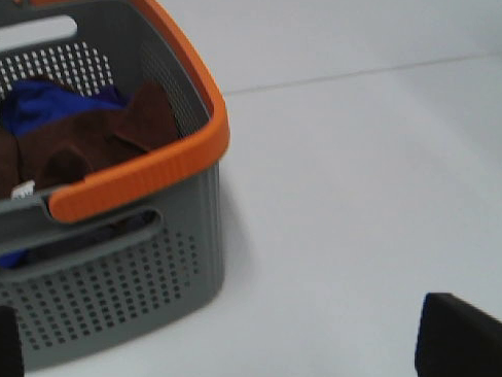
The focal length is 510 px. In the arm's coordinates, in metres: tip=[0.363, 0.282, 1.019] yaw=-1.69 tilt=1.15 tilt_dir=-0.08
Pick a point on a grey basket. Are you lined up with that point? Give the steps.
Grey basket: pixel (126, 276)
Going straight down, the gripper lands: below the picture
Gap right in the picture: about -0.082 m
Gap up in the picture: about 0.180 m
Picture right, in the arm's axes = (cos(yaw), sin(yaw)) = (cos(-1.69), sin(-1.69)) = (-0.119, -0.993)
Picture up, in the arm's axes = (-sin(yaw), cos(yaw)) = (0.993, -0.119)
Move = gap right * picture right + gap up * picture up = -0.082 * (-0.119, -0.993) + 0.180 * (0.993, -0.119) = (0.188, 0.060) m
New position = tip + move = (0.363, 0.282) + (0.188, 0.060) = (0.551, 0.342) m
Length of the move = sqrt(0.188^2 + 0.060^2) = 0.197 m
Lined up (within 0.02 m)? 0.197 >= 0.02, so no
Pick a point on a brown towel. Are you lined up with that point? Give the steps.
Brown towel: pixel (64, 147)
Going straight down, the gripper lands: below the picture
Gap right in the picture: about -0.147 m
Gap up in the picture: about 0.305 m
Picture right, in the arm's axes = (cos(yaw), sin(yaw)) = (cos(-1.69), sin(-1.69)) = (-0.119, -0.993)
Picture up, in the arm's axes = (-sin(yaw), cos(yaw)) = (0.993, -0.119)
Move = gap right * picture right + gap up * picture up = -0.147 * (-0.119, -0.993) + 0.305 * (0.993, -0.119) = (0.320, 0.110) m
New position = tip + move = (0.363, 0.282) + (0.320, 0.110) = (0.683, 0.392) m
Length of the move = sqrt(0.320^2 + 0.110^2) = 0.338 m
Lined up (within 0.02 m)? 0.338 >= 0.02, so no
